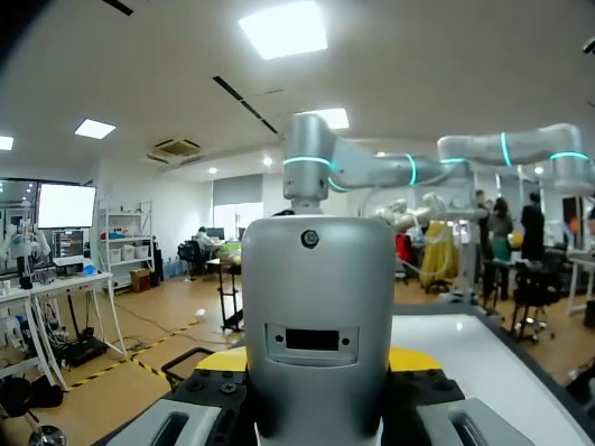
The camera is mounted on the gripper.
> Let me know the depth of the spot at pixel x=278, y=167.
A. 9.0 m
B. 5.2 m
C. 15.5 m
B
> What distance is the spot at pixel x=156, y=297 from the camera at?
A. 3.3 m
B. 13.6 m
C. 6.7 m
A
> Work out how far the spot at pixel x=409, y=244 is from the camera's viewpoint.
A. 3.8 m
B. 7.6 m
A
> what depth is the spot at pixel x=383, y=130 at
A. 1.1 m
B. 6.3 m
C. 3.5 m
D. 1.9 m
C
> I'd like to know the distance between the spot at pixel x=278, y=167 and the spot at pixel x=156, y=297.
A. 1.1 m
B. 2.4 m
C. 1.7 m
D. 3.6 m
D
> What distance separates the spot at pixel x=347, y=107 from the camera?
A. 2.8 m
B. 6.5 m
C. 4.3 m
A
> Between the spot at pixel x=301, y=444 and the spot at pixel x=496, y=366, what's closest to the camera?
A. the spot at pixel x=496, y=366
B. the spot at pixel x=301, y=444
B
